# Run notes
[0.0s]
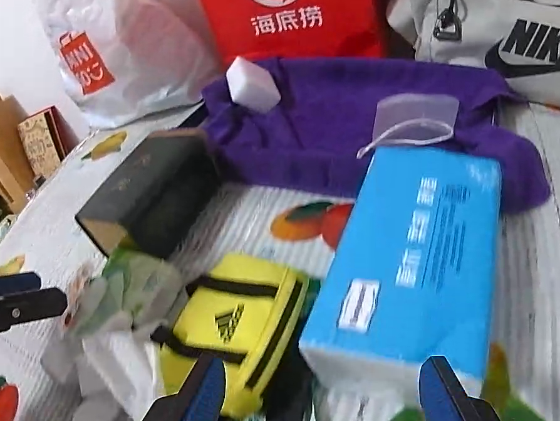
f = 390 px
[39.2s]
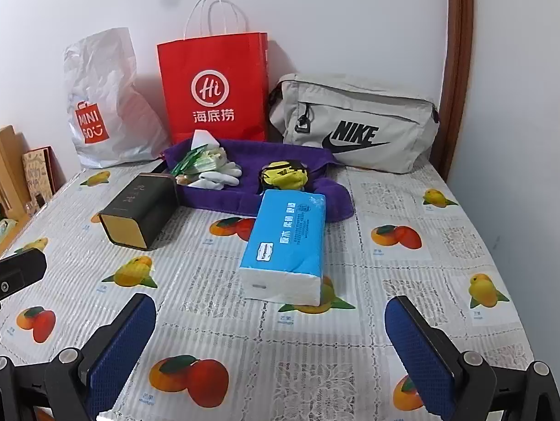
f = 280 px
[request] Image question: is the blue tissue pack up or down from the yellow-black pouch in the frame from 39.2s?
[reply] Down
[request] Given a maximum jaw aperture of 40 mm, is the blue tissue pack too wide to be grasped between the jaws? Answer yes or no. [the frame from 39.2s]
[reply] Yes
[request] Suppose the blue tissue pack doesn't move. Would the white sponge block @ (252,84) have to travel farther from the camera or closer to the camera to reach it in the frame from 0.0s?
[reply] Closer
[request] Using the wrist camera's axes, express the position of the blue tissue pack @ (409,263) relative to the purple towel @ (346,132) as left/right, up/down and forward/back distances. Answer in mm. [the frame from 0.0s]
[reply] 18 mm to the right, 133 mm down and 187 mm back
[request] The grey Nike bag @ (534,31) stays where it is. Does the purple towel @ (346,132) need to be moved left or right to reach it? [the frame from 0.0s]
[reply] Right
